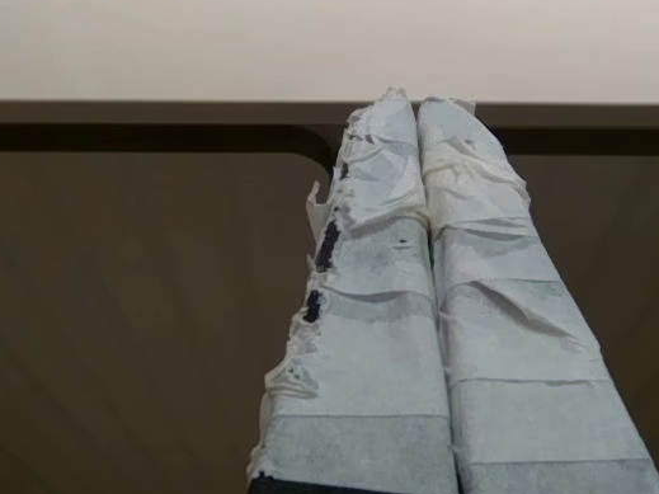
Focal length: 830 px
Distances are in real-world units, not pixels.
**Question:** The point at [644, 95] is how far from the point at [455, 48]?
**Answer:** 73 mm.

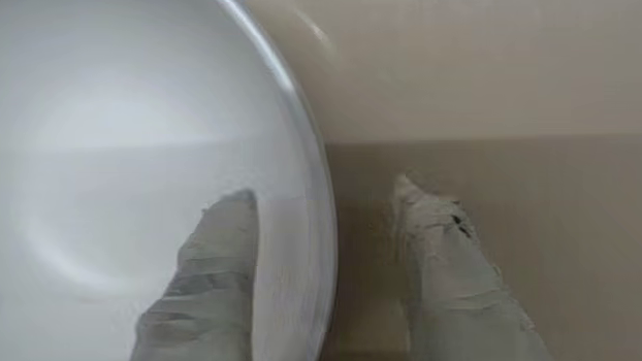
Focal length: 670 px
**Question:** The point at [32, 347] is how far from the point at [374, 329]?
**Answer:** 88 mm.

